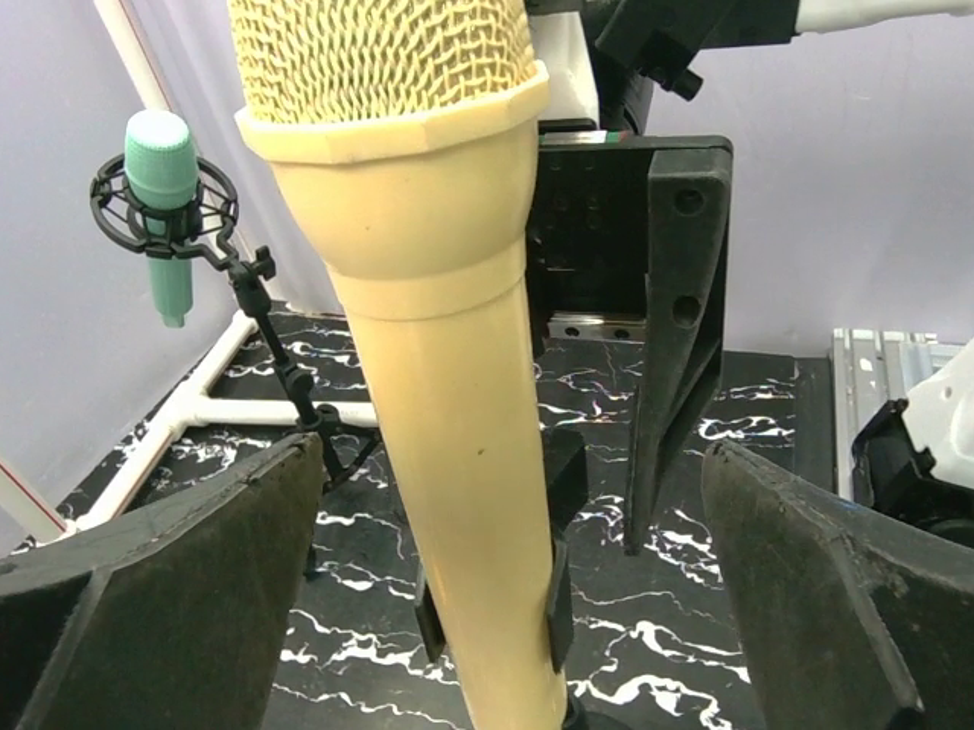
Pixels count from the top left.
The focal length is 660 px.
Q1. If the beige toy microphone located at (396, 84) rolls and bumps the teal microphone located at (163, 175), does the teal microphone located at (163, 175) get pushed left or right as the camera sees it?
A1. left

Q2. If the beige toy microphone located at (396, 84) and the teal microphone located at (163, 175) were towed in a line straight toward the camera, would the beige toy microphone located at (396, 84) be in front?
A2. yes

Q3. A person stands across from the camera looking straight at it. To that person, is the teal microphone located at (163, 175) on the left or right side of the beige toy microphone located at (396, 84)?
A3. right

